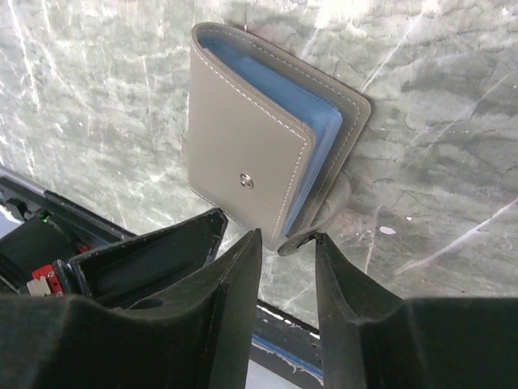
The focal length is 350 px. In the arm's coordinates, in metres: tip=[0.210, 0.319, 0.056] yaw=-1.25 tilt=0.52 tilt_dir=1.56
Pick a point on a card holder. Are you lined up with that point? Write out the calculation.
Card holder: pixel (278, 119)
Where the gripper would land: (327, 184)
Offset right in the image ~ -0.008 m
Offset up in the image ~ 0.048 m
Image right, in the arm's axes = (cos(yaw), sin(yaw)) = (cos(-1.25), sin(-1.25)) = (0.315, -0.949)
Image up, in the arm's axes = (-sin(yaw), cos(yaw)) = (0.949, 0.315)
Move = offset right * image right + offset up * image up = -0.008 * (0.315, -0.949) + 0.048 * (0.949, 0.315) = (0.043, 0.023) m
Target = tip + move = (0.210, 0.319) + (0.043, 0.023) = (0.253, 0.342) m
Distance to move = sqrt(0.043**2 + 0.023**2) = 0.049 m
Lined up (within 0.02 m)? 0.049 >= 0.02, so no
